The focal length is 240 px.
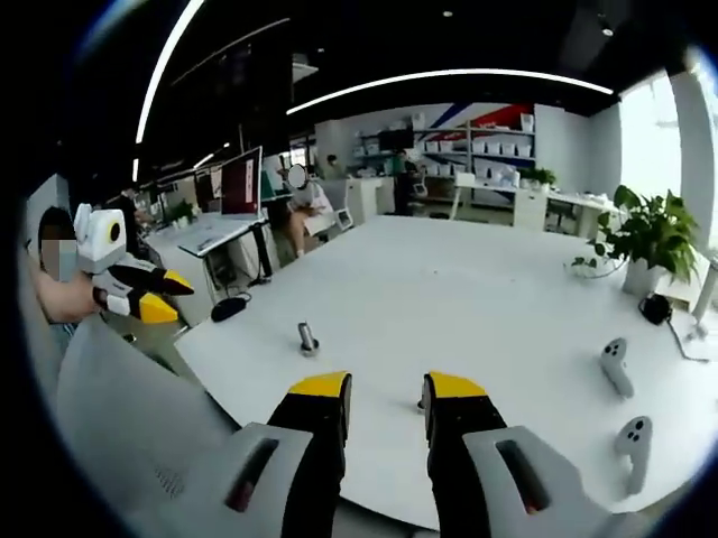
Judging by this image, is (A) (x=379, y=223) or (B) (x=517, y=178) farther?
(B) (x=517, y=178)

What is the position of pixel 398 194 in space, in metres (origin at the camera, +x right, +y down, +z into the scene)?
(0.449, -1.440, 4.377)

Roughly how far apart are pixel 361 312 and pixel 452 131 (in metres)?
5.801

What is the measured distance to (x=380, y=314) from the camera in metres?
0.514

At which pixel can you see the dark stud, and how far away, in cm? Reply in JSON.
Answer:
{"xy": [306, 335], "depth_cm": 39.4}

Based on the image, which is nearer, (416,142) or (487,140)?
(487,140)

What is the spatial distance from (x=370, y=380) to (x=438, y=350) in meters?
0.133

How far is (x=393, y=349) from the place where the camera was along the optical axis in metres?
0.413

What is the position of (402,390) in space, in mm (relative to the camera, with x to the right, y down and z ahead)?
(41, 185, 328)

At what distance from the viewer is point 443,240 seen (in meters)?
0.901

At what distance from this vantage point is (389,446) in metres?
0.244

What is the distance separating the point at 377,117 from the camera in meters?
5.368

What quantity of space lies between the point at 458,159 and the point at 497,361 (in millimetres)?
5572

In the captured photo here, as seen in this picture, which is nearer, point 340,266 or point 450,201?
point 340,266

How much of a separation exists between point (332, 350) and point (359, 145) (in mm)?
6402

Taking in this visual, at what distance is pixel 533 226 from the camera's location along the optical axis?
8.112 feet

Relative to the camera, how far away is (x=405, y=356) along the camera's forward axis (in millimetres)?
393

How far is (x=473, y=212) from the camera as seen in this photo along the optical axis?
440.8 cm
